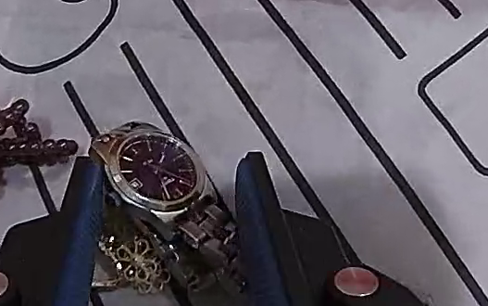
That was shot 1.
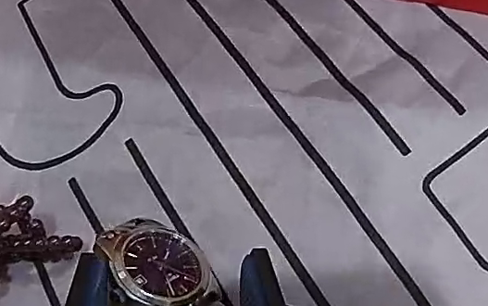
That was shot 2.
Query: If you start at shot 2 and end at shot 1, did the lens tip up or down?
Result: down
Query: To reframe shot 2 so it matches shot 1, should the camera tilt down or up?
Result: down
